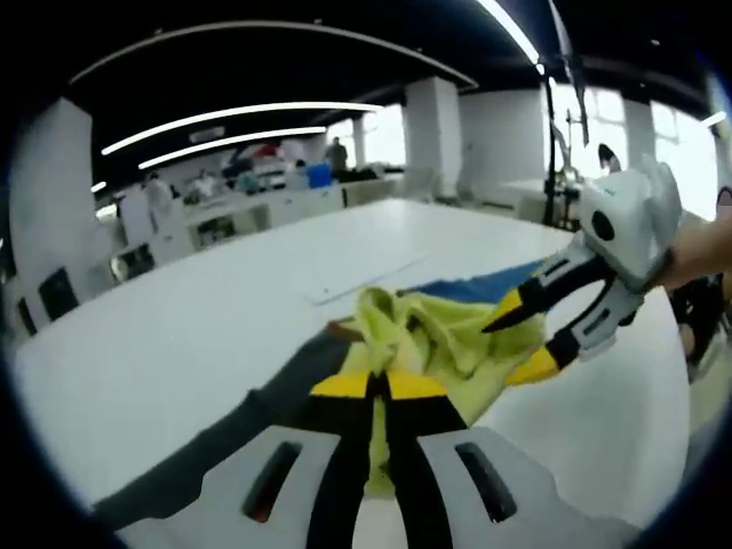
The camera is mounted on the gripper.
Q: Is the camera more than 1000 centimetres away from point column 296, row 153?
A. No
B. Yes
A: A. No
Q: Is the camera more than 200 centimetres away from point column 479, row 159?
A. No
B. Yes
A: B. Yes
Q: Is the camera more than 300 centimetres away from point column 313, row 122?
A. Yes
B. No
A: A. Yes
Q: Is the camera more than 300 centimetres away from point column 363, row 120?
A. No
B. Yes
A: B. Yes
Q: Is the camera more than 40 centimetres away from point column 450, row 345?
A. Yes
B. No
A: B. No
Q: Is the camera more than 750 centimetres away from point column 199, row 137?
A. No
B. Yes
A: A. No
